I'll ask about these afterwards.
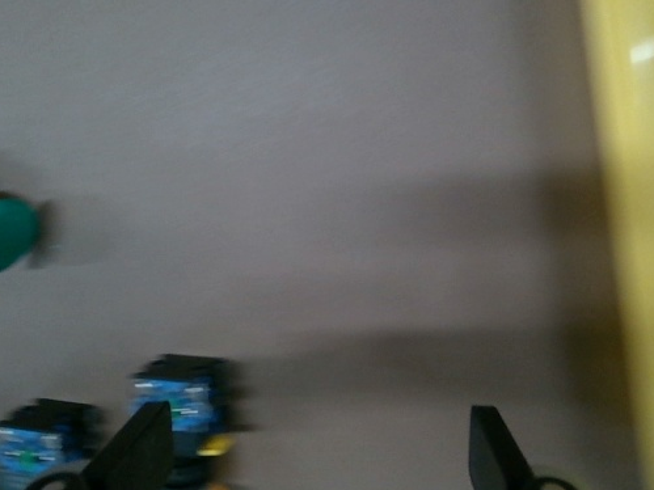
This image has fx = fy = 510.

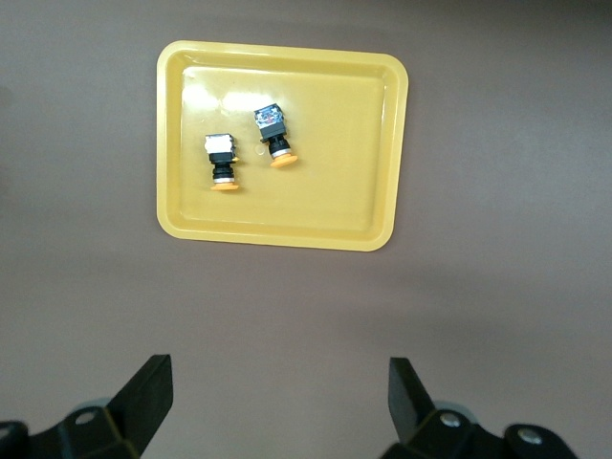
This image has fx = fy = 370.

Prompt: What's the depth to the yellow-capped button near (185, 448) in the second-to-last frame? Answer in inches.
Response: 9.4 in

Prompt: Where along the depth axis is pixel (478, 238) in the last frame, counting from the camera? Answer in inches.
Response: 21.5 in

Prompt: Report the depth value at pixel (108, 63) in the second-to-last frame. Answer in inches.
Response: 9.3 in

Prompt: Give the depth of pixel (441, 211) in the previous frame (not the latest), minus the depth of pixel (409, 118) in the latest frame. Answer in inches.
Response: -11.9 in

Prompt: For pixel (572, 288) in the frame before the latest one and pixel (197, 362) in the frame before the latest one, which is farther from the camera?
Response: pixel (197, 362) in the frame before the latest one

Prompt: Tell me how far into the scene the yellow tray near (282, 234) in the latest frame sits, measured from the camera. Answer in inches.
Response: 21.0 in

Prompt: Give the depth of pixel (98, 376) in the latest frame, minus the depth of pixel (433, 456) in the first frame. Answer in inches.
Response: 13.7 in

